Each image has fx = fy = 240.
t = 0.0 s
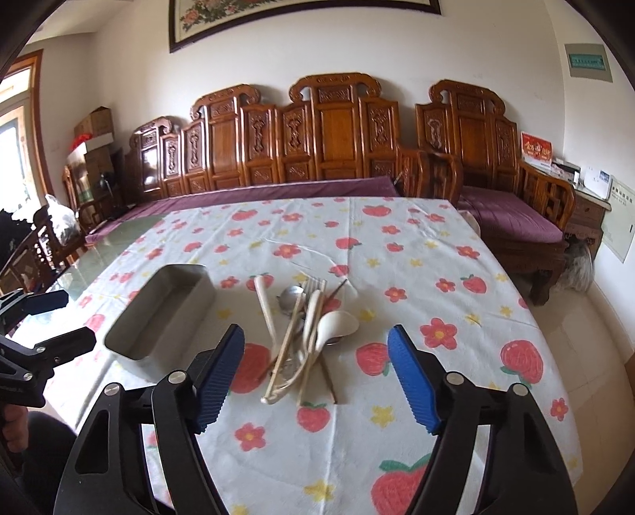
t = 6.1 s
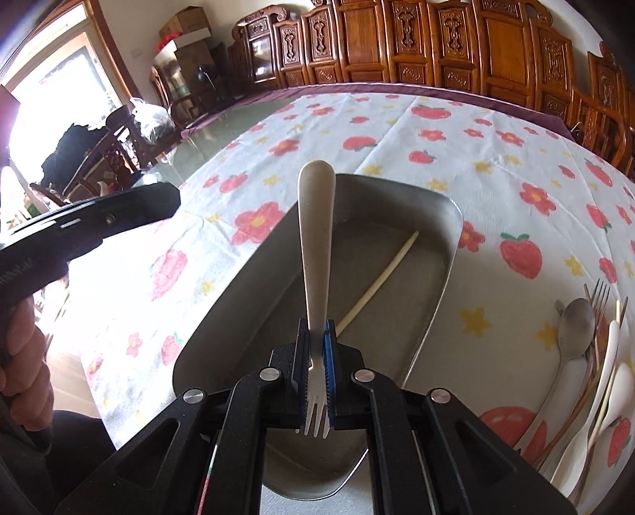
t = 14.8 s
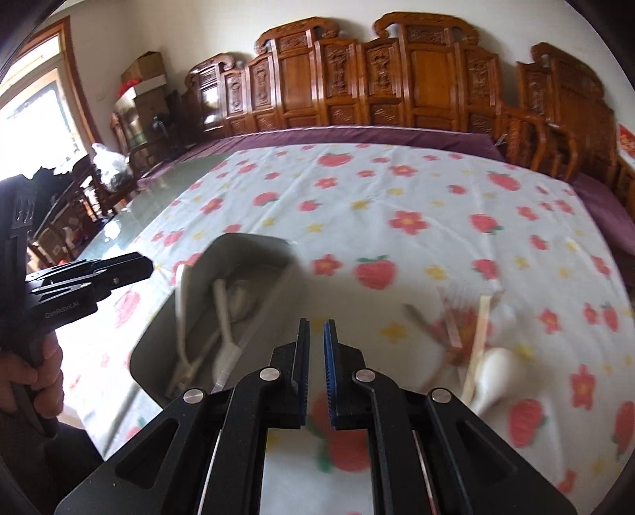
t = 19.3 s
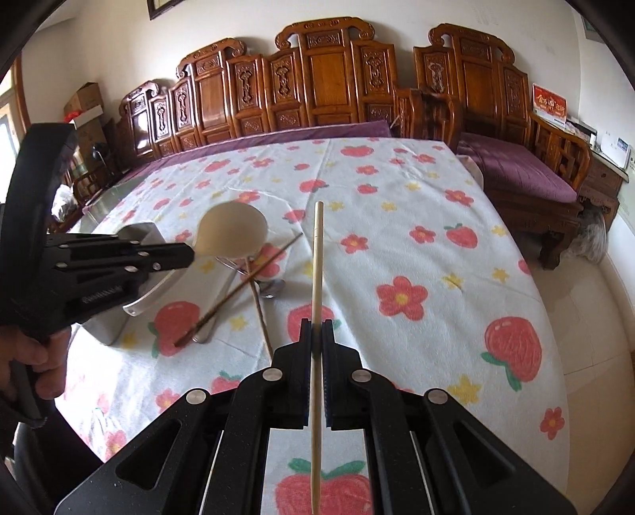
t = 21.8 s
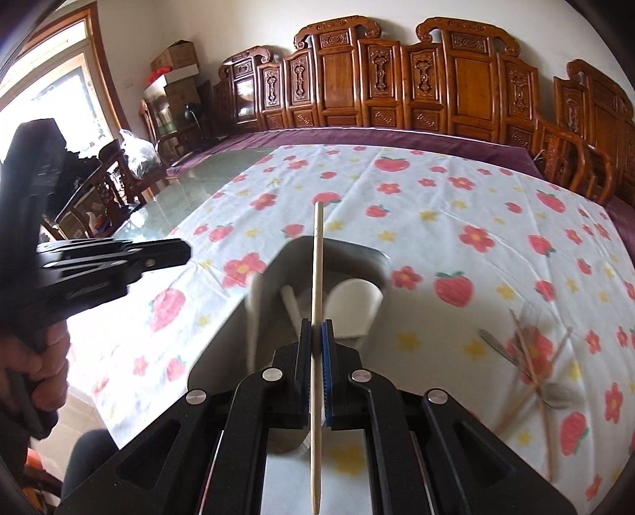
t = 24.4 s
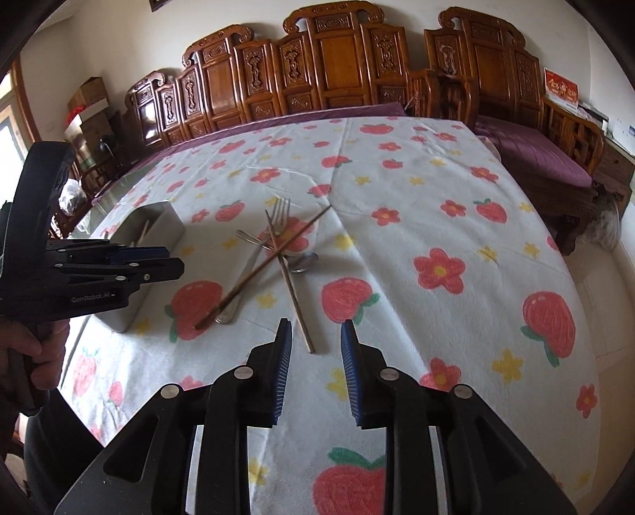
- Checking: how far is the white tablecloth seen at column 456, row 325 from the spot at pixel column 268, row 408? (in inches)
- 7.1 inches.
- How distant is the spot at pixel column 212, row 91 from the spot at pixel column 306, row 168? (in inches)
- 51.1 inches.
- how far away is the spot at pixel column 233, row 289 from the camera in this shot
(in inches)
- 9.9 inches.
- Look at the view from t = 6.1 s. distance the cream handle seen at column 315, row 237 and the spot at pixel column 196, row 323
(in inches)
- 6.9 inches.
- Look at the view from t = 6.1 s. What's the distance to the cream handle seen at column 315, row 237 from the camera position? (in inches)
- 3.6 inches.
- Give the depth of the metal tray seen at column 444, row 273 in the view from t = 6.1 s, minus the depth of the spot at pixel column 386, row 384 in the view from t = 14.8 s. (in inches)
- 4.0 inches.
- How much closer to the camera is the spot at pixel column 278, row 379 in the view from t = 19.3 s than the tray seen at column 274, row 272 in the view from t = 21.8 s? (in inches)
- 7.4 inches.
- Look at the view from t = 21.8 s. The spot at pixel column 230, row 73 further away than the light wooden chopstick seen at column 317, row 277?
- Yes.
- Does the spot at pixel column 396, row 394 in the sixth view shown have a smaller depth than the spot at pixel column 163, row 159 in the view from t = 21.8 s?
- Yes.
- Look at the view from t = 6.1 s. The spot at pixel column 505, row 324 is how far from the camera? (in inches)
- 5.5 inches.
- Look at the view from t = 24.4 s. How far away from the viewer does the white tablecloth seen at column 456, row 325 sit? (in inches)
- 7.2 inches.
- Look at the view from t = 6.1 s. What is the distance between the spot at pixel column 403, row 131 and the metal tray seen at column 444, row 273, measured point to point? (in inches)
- 10.6 inches.
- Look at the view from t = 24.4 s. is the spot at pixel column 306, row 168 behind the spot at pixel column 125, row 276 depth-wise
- Yes.
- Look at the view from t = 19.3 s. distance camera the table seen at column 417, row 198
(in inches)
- 14.4 inches.
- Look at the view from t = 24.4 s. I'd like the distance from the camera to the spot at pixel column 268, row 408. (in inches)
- 2.5 inches.
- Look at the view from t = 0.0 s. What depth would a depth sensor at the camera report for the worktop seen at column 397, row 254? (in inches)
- 18.2 inches.
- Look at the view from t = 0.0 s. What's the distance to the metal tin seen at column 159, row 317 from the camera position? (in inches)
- 14.3 inches.
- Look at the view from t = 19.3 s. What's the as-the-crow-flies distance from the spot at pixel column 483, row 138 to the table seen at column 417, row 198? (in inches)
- 37.6 inches.
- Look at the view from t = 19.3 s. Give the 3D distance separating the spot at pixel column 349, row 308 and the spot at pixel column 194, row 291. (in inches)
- 7.7 inches.
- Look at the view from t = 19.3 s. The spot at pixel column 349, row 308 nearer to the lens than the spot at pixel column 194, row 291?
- Yes.
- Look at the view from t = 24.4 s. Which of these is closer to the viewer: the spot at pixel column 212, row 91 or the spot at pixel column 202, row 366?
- The spot at pixel column 202, row 366.
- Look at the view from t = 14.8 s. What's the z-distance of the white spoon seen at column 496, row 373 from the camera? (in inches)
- 5.9 inches.
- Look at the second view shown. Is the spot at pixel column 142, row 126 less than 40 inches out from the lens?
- No.
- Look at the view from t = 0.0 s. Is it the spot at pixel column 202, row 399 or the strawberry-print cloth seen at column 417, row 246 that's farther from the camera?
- The strawberry-print cloth seen at column 417, row 246.
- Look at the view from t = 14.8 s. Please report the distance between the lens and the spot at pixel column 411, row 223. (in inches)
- 12.8 inches.
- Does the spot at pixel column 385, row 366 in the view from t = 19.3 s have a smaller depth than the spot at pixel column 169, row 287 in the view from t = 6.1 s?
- Yes.
